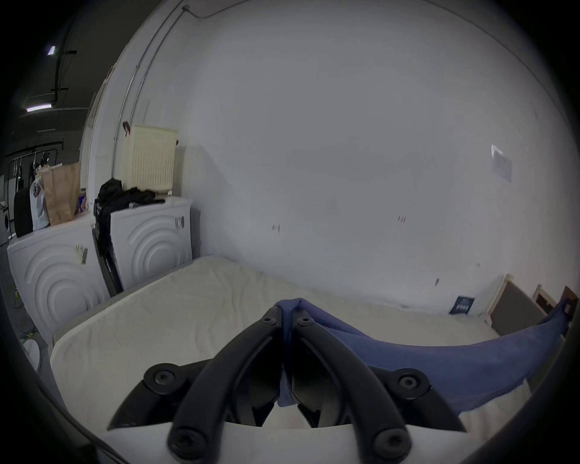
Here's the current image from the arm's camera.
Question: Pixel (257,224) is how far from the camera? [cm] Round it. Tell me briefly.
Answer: Pixel (257,224) sits 101 centimetres from the camera.

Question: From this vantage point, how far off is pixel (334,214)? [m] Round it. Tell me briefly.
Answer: From where the picture was taken, pixel (334,214) is about 0.85 metres away.

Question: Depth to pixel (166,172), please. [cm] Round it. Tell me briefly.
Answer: The camera is separated from pixel (166,172) by 97 centimetres.

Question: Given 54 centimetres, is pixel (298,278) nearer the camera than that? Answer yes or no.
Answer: No

